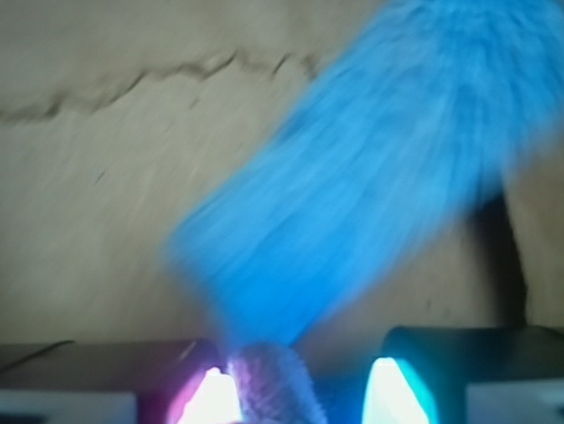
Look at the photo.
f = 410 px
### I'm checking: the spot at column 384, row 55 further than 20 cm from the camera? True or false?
False.

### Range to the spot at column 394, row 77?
8.7 cm.

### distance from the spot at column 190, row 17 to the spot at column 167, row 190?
3.3 cm.

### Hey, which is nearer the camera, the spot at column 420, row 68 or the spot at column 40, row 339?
The spot at column 40, row 339.

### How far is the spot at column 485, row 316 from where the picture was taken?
8.8 cm.

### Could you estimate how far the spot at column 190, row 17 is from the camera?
7.6 cm.

